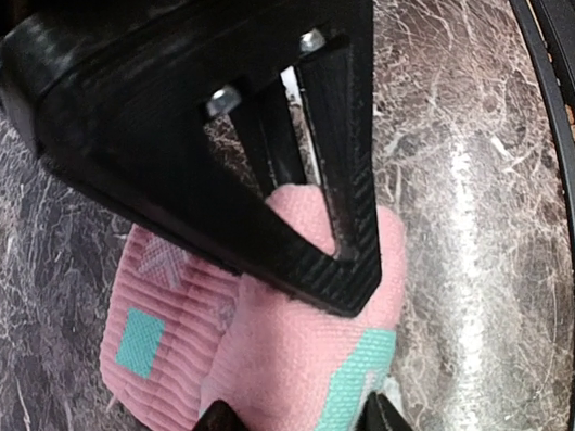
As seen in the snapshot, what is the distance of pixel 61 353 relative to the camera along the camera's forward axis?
0.14 meters

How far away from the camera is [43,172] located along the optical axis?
0.537ft

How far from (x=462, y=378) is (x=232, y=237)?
0.10 meters

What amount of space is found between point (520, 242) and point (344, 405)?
87mm

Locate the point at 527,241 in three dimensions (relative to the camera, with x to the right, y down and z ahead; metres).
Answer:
(0.087, 0.009, 0.116)

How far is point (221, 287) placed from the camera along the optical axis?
4.19 inches

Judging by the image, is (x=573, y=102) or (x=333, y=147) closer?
(x=333, y=147)

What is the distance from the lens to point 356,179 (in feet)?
0.25

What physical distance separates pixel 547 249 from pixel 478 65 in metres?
0.08

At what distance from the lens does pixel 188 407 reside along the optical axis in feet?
0.34

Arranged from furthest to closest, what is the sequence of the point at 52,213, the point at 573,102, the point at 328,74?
the point at 52,213 → the point at 573,102 → the point at 328,74

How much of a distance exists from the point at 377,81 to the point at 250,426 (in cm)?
13.0

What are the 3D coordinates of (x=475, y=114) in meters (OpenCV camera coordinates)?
(0.074, -0.040, 0.131)

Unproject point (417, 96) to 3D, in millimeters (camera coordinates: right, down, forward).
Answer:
(51, -48, 137)

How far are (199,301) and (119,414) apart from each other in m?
0.07

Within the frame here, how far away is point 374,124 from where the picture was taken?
138mm

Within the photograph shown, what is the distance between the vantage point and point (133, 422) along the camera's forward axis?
0.12m

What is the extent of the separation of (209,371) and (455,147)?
11.4 cm

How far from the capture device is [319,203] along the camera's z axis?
0.08 metres

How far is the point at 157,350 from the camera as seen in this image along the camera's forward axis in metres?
0.11

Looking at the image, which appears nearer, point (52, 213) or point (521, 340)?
point (521, 340)

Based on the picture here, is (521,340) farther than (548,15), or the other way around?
(548,15)

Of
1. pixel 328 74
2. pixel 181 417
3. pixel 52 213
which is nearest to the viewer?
pixel 328 74
